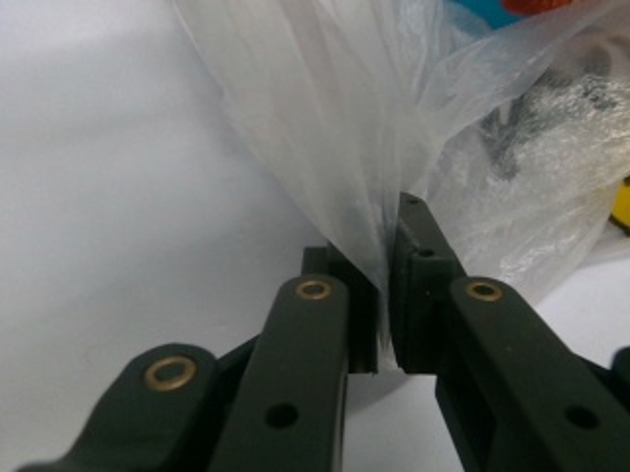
Q1. Not the pixel distance, the real one: how far is point column 493, row 158 from point column 36, row 81 (centimeters)?
A1. 13.9

Q2. Camera-to-point column 493, row 158 range (centimeters)?
A2. 13.6

Q3. How far away from the viewer does point column 479, row 433 sit (centimeters)?
A3. 6.5

Q4. What is the distance between the camera and point column 174, row 118 (centimeters)?
A4. 12.7

Q5. Point column 174, row 118 and point column 479, row 433: distance (centimeters)?
A5. 11.2

